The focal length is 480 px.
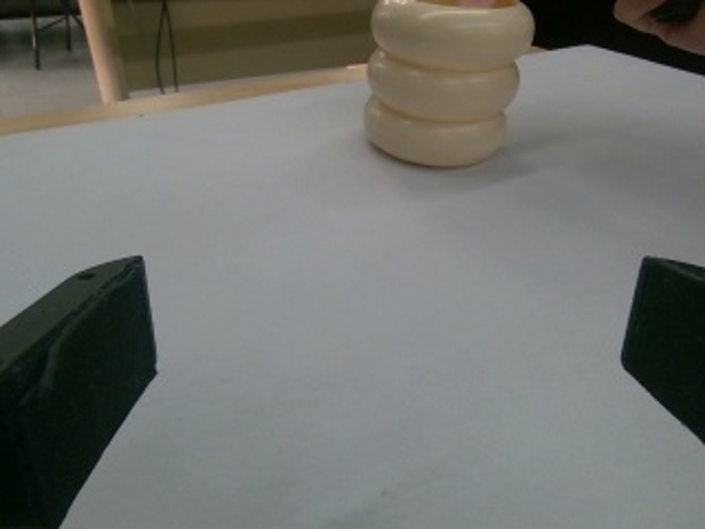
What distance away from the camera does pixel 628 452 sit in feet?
0.558

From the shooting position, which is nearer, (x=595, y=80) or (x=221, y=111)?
(x=221, y=111)

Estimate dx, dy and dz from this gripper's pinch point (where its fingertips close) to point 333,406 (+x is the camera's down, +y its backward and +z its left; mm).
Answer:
(50, -65, 13)

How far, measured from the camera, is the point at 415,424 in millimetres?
173

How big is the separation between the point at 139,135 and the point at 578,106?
1.276 feet

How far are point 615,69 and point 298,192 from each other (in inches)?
18.14

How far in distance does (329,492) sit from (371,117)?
25.6 cm

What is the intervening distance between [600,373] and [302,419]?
0.123 metres

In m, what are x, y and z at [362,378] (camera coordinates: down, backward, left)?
(0.044, -0.188, -0.004)

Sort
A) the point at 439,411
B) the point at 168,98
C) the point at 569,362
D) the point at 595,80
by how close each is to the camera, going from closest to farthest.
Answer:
the point at 439,411 → the point at 569,362 → the point at 168,98 → the point at 595,80

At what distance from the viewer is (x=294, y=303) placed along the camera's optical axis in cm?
21.9

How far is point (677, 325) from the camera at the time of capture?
0.081m

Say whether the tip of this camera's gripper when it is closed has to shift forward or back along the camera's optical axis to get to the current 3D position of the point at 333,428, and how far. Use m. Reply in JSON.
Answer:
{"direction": "forward", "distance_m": 0.057}

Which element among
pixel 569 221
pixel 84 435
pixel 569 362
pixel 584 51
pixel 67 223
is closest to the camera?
pixel 84 435

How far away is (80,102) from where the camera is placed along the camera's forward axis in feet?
7.181

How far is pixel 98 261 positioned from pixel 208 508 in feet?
0.474

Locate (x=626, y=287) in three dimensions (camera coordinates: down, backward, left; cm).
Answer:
(1.2, -24.4, -13.8)

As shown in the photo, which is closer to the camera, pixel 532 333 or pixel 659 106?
pixel 532 333

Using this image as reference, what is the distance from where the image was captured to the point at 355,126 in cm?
38.6

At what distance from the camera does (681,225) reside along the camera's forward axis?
11.64 inches

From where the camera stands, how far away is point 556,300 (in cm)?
23.3

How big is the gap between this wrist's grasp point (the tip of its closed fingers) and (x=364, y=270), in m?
0.131

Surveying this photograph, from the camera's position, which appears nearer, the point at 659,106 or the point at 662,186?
the point at 662,186

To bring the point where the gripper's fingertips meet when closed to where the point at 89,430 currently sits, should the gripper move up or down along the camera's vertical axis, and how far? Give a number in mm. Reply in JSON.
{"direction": "down", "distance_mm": 23}

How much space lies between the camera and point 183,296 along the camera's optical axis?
0.715 feet

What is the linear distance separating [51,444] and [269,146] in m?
0.307

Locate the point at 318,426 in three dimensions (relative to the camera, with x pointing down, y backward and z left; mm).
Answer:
(57, -169, 12)
